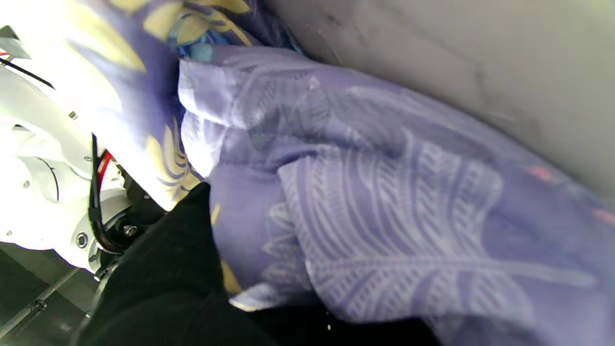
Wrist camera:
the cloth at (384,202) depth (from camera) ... 0.058 m
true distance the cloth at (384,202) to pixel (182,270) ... 0.048 m
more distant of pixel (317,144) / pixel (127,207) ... Pixel (127,207)
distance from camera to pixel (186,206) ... 0.071 m
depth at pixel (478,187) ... 0.056 m
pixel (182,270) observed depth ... 0.060 m
